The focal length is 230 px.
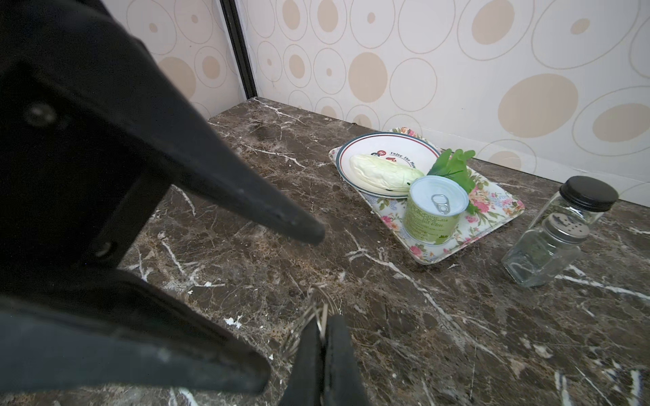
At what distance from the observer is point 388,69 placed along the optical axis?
517mm

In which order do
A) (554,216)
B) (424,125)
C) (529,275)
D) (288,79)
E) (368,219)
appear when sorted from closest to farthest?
(554,216) < (529,275) < (368,219) < (424,125) < (288,79)

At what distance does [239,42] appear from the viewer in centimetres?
70.4

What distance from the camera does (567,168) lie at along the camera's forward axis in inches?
16.61

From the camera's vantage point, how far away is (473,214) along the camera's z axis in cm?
35.7

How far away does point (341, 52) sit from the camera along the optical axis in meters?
0.557

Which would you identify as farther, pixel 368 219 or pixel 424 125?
pixel 424 125

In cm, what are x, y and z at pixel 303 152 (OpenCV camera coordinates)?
(-4.8, -10.5, 52.2)

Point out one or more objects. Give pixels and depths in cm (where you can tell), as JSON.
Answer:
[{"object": "green can", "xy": [434, 210], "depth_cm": 29.4}, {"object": "white plate", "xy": [351, 147], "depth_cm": 47.8}, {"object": "keyring", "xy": [317, 311]}, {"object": "floral tray", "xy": [493, 225], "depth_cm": 34.7}]

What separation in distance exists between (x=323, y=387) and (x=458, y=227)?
0.350 m

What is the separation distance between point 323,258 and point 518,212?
307 mm

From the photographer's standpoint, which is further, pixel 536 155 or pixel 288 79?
pixel 288 79

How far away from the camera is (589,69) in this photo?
34.4 cm

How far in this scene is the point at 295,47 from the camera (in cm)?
62.5

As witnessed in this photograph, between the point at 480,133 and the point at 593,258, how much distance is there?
0.270 metres

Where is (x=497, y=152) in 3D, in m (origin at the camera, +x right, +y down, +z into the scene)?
(0.362, -0.096, 0.476)

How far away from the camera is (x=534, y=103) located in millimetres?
402
